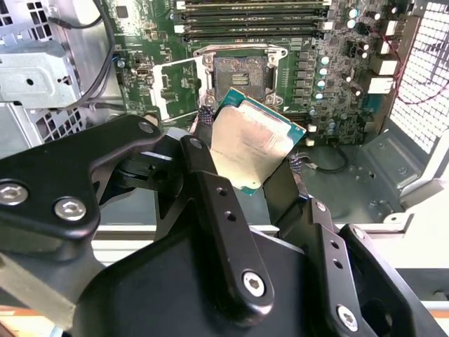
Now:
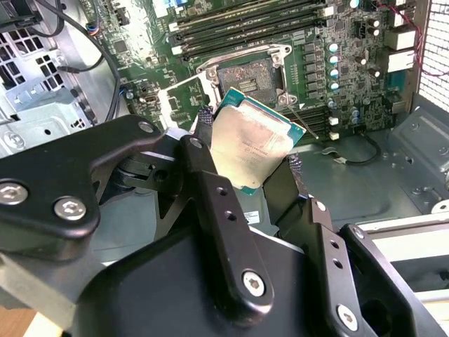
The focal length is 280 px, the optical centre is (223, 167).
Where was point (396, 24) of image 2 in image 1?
[382, 52]
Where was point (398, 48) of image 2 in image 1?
[380, 73]
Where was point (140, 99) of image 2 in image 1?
[132, 70]
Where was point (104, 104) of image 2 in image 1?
[91, 67]
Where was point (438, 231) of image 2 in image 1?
[386, 239]
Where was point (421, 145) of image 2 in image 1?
[384, 163]
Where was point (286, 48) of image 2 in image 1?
[282, 51]
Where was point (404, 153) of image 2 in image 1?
[368, 168]
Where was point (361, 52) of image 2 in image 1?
[348, 70]
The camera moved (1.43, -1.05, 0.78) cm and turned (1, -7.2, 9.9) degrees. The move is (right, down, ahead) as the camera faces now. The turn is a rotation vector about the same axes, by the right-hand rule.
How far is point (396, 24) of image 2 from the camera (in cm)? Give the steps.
Same point in image 1: (382, 52)
Lens distortion: small
Without the rotation = (382, 52) rotated by (-1, 7.2, -9.9) degrees = (406, 18)
Disparity in x = 406 − 396 = 10 px
Pixels from centre = 406 − 223 = 183 px
Depth = (focal length × move right − pixels from centre × move ahead) ÷ disparity = (280 × 1.43 − 183 × 0.78) ÷ 10 = (400.4 − 142.74) ÷ 10 = 257.66 ÷ 10 = 25.8 cm
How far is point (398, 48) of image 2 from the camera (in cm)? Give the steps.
Same point in image 1: (380, 73)
Lens distortion: small
Without the rotation = (380, 73) rotated by (-1, 7.2, -9.9) degrees = (408, 41)
Disparity in x = 408 − 398 = 10 px
Pixels from centre = 408 − 223 = 185 px
Depth = (focal length × move right − pixels from centre × move ahead) ÷ disparity = (280 × 1.43 − 185 × 0.78) ÷ 10 = (400.4 − 144.3) ÷ 10 = 256.1 ÷ 10 = 25.6 cm
